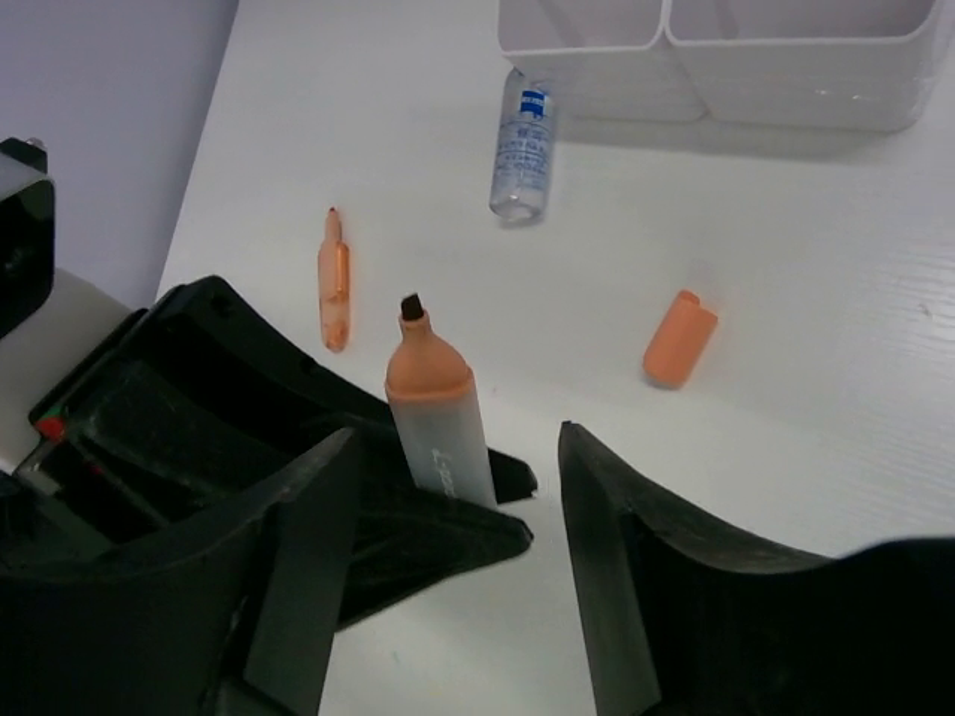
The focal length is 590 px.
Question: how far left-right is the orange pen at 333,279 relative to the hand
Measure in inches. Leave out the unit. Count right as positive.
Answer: -4.1

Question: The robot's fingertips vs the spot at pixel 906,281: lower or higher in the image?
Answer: lower

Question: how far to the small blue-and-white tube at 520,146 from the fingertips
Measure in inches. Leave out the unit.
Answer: 9.4

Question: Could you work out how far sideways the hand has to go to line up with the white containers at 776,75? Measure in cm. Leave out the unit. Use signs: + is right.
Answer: +12.7

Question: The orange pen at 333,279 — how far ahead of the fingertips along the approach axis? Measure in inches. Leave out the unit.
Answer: 10.0

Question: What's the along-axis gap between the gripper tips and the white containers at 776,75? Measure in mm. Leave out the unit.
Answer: 161

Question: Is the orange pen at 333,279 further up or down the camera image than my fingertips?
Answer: up

